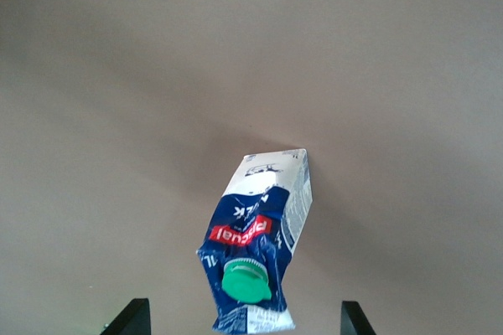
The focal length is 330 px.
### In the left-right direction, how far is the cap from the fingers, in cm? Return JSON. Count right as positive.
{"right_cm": -0.5}

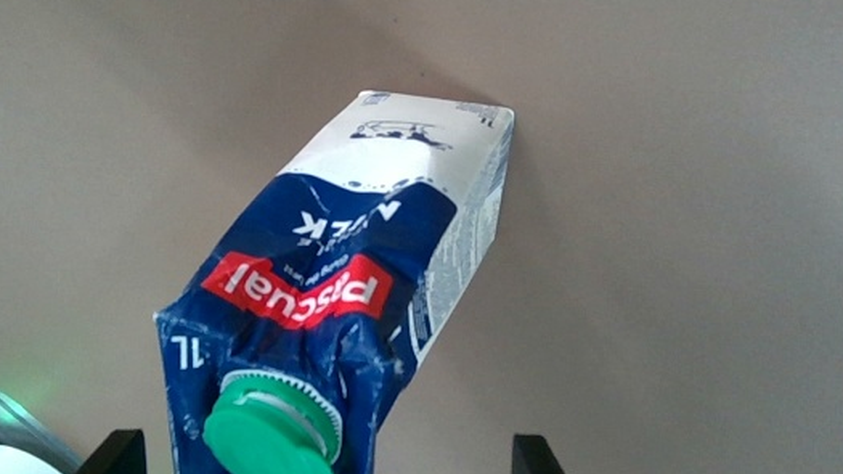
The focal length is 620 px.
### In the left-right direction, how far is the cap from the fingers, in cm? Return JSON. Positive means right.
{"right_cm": -1.1}

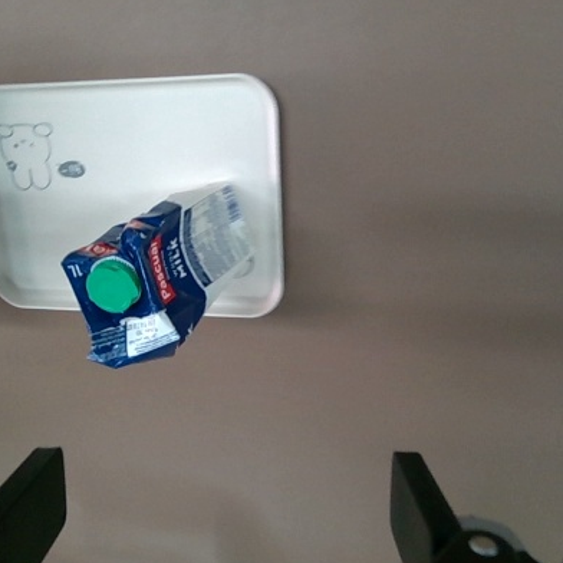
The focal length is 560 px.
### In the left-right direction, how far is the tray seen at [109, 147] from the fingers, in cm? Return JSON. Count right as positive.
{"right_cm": -13.5}

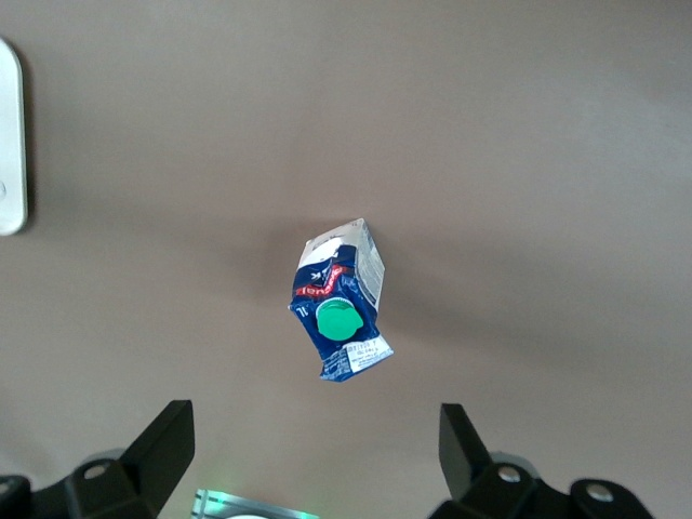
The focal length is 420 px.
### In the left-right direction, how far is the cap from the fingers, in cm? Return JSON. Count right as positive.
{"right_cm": 0.6}

